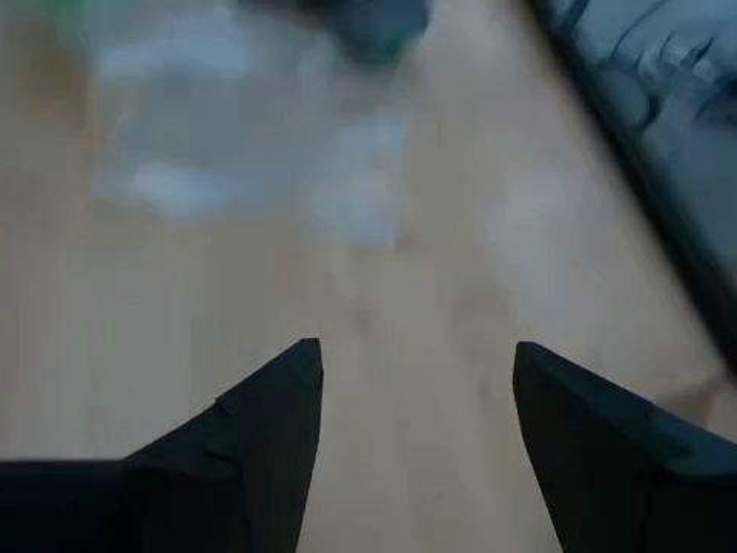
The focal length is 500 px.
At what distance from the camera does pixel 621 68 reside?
175.0cm

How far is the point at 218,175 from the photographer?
276mm

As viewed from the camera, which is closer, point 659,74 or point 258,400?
point 258,400

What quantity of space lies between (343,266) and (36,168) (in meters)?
0.164

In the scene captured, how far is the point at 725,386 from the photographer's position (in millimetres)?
231

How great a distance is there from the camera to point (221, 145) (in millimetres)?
286

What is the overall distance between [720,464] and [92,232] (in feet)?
0.849

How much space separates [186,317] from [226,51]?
0.614ft

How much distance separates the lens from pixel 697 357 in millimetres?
300

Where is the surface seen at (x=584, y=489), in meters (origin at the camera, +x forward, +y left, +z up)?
(0.076, -0.033, -0.032)

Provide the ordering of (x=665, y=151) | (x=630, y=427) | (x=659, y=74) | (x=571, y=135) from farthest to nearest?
(x=659, y=74)
(x=665, y=151)
(x=571, y=135)
(x=630, y=427)

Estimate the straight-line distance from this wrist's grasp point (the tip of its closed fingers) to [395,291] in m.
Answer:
0.161

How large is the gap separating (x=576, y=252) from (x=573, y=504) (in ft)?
0.857

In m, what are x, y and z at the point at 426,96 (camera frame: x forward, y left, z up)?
(0.351, -0.040, 0.127)

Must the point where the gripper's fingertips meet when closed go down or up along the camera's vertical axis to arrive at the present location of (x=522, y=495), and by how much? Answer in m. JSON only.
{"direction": "down", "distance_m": 0.084}

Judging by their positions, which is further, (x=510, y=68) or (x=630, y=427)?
(x=510, y=68)

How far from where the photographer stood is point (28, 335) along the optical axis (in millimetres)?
213

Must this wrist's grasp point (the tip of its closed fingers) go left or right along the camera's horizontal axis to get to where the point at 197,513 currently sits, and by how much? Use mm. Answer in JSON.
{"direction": "left", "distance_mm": 27}

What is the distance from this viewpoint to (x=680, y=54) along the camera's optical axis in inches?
74.14

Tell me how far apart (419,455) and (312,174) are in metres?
0.165

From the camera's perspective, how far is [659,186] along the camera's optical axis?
337 mm

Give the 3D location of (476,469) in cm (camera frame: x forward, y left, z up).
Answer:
(23.4, -5.1, -9.0)

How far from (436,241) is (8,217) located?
219mm

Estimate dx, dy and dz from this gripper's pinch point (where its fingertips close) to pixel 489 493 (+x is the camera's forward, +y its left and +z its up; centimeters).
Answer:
(12.1, -4.6, -8.2)

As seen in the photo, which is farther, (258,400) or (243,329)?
(243,329)

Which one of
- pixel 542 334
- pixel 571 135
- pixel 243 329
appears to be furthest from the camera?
pixel 571 135

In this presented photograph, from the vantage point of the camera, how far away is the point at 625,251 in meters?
0.327
